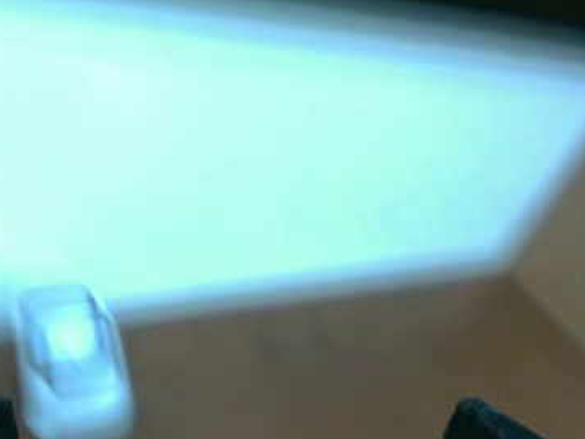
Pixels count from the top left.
Depth check: is point [437, 215] in front of point [312, 171] from the camera's point of view?
a) Yes
b) No
-> b
between point [424, 231] and point [411, 148] which is further from camera
a) point [411, 148]
b) point [424, 231]
-> b
What depth would a depth sensor at the camera report for point [307, 13]?
a) 7.1 cm
b) 49.2 cm
c) 13.5 cm
d) 25.8 cm
-> b
